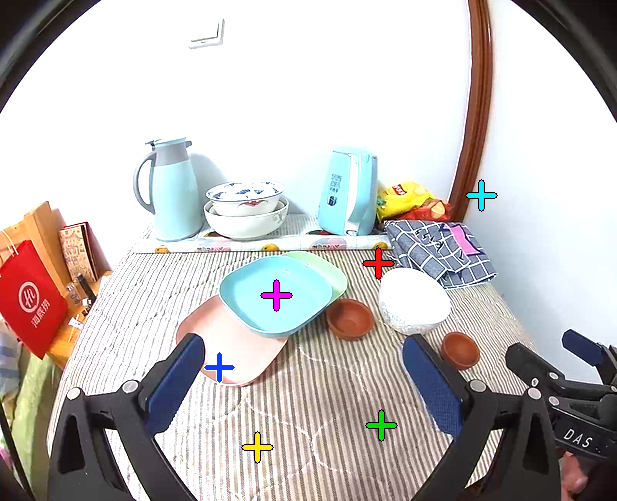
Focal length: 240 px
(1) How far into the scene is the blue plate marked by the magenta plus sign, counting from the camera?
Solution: Approximately 0.351 m.
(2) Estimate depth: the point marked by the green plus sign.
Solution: Approximately 0.229 m.
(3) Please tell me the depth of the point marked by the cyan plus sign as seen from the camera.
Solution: Approximately 0.583 m.
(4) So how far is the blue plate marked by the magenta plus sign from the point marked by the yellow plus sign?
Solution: Approximately 0.216 m.
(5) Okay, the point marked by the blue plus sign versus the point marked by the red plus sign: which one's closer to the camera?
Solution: The point marked by the blue plus sign.
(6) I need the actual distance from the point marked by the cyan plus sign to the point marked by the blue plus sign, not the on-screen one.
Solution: Approximately 0.833 m.
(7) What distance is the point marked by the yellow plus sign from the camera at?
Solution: Approximately 0.203 m.
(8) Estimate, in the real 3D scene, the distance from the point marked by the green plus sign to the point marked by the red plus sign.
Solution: Approximately 0.337 m.
